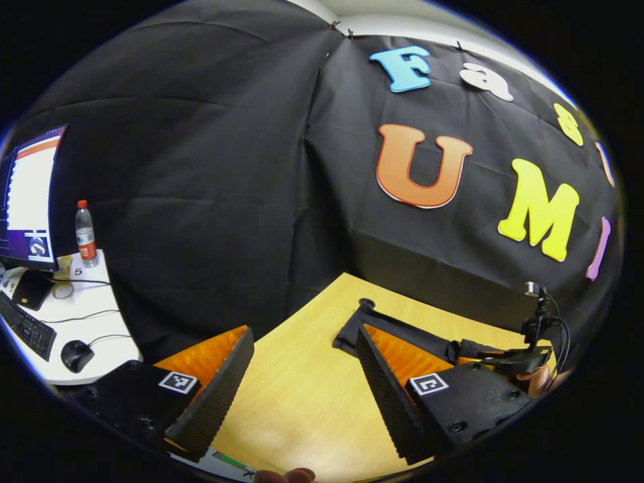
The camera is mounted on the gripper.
The depth of the spot at x=343, y=110 is 643 mm.
The nearer to the camera, of the spot at x=186, y=107 and the spot at x=371, y=164, is the spot at x=186, y=107.
The distance between the lens and the spot at x=137, y=272 is 481 mm.
